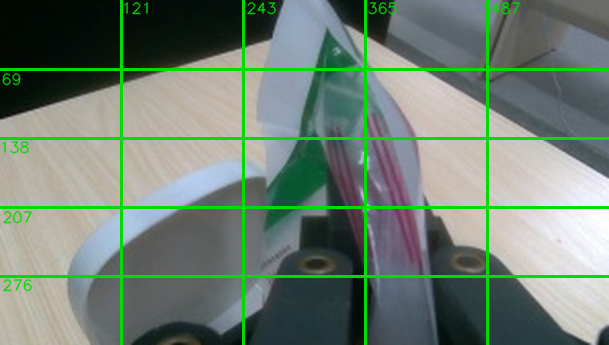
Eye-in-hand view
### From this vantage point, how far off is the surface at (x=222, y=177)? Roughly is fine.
Around 136 mm.

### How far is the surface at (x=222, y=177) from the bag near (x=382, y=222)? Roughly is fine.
Around 67 mm.

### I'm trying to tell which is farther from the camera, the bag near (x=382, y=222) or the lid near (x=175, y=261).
The lid.

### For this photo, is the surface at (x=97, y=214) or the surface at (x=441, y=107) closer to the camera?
The surface at (x=97, y=214).

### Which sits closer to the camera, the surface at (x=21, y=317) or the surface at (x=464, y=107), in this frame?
The surface at (x=21, y=317).

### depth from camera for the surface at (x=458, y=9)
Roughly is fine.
Around 2172 mm.

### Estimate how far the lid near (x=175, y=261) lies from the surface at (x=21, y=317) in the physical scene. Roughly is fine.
Around 212 mm.

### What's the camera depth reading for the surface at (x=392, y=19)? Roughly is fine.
Around 2057 mm.

